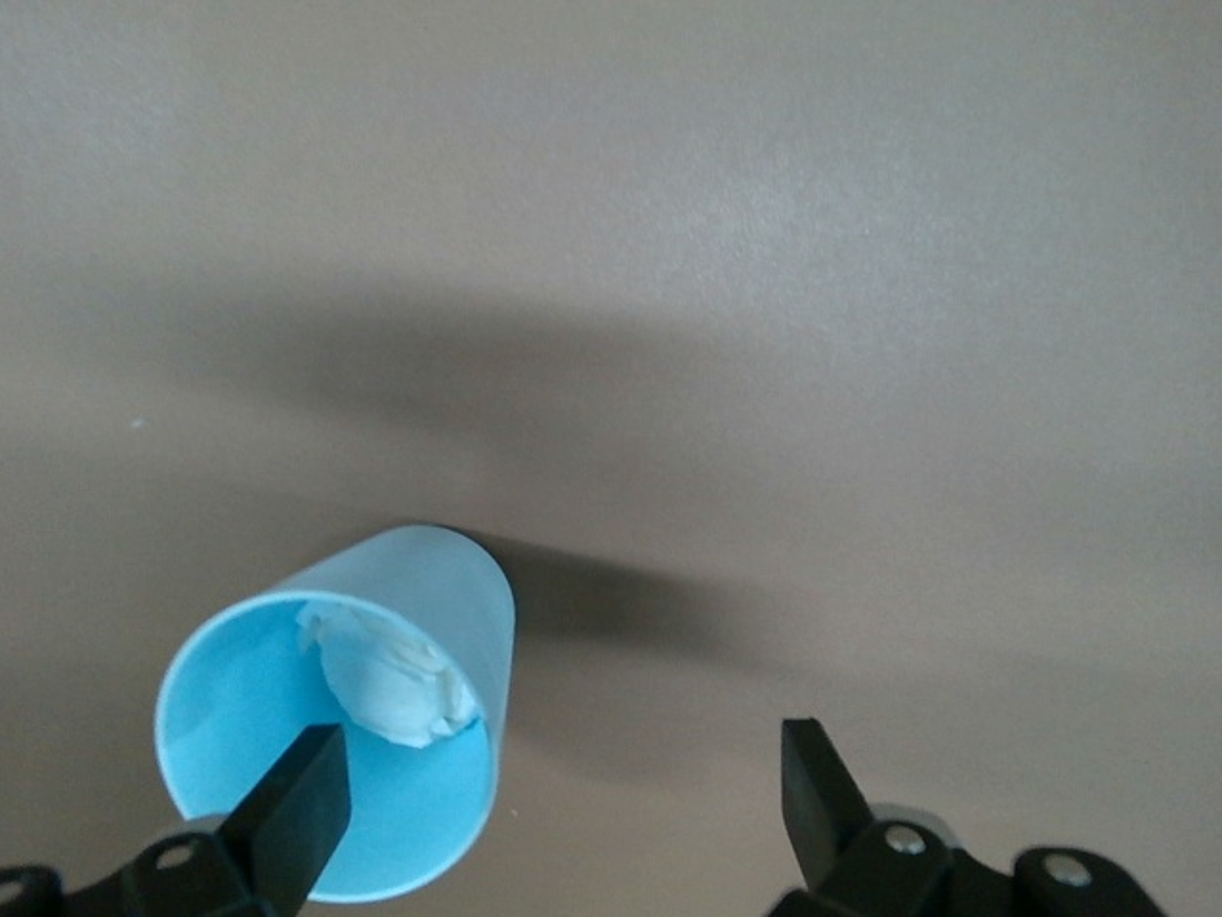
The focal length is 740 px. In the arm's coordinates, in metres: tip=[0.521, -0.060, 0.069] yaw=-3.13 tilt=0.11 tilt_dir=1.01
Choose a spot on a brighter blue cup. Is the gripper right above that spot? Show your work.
Brighter blue cup: at (243, 686)
Where the gripper would land: (592, 601)
Gap right in the picture: about -0.088 m
Gap up in the picture: about -0.004 m
Picture right, in the arm's axes = (cos(yaw), sin(yaw)) = (cos(-3.13), sin(-3.13)) = (-1.000, -0.012)
Picture up, in the arm's axes = (-sin(yaw), cos(yaw)) = (0.012, -1.000)
Move = gap right * picture right + gap up * picture up = -0.088 * (-1.000, -0.012) + (-0.004) * (0.012, -1.000) = (0.088, 0.005) m
Goal = tip + move = (0.521, -0.060) + (0.088, 0.005) = (0.609, -0.055) m
Length of the move = sqrt(0.088^2 + 0.005^2) = 0.088 m
Lined up (within 0.02 m)? 0.088 >= 0.02, so no
